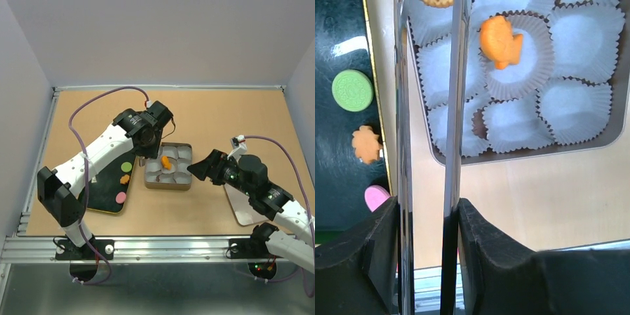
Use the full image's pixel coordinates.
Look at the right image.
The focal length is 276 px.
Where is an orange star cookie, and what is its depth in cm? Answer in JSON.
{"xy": [365, 144], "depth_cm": 30.7}
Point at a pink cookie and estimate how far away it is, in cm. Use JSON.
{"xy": [376, 197], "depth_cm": 33.9}
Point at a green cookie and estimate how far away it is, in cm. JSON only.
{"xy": [352, 89], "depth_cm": 28.9}
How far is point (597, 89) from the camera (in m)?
0.265
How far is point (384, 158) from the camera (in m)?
0.327
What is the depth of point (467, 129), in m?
0.289
